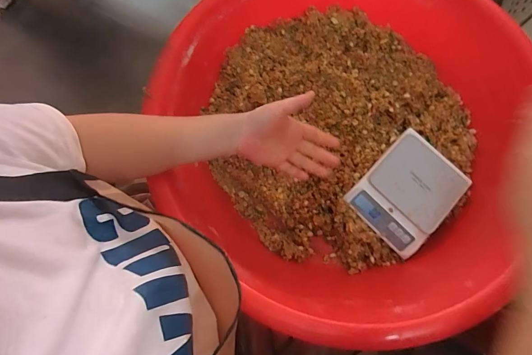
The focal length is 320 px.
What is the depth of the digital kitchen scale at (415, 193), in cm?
57.5
